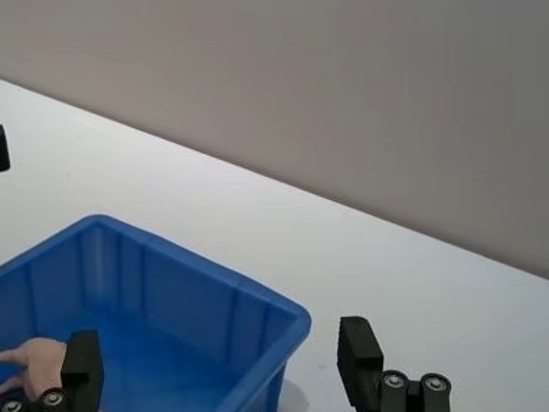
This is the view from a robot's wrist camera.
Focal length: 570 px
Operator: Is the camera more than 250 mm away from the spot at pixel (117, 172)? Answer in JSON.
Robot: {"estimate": true}
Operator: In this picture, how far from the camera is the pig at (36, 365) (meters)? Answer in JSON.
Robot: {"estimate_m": 0.319}
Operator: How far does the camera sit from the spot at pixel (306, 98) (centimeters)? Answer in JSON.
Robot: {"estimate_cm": 57.8}
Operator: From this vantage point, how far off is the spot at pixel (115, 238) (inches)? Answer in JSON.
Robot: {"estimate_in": 15.3}
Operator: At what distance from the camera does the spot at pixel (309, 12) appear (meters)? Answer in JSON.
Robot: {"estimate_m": 0.540}
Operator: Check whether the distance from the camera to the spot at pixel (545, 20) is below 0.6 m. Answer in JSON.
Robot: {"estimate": true}
